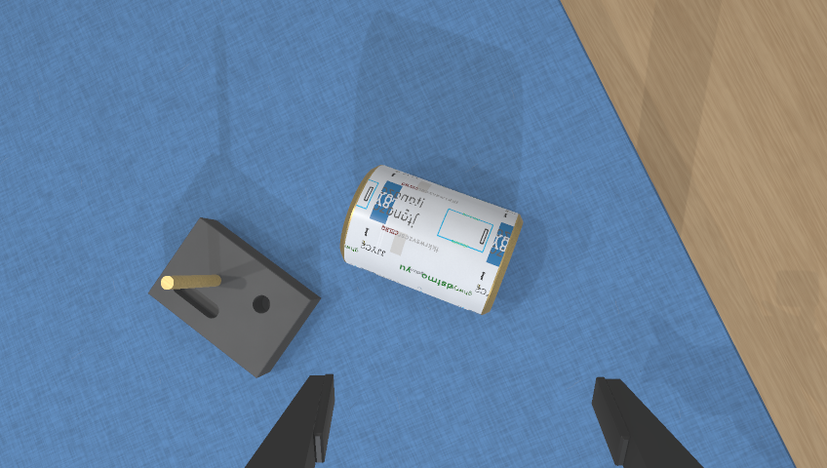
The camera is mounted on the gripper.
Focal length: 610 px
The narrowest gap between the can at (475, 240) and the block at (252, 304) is 0.04m.
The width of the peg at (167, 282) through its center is 0.01m.
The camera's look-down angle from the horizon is 82°.
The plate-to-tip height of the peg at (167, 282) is 0.07m.
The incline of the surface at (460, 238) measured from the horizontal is 10°.
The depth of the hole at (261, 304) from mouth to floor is 0.02m.
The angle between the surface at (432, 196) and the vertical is 44°.
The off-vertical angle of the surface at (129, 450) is 90°.
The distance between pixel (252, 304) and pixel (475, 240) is 0.18m.
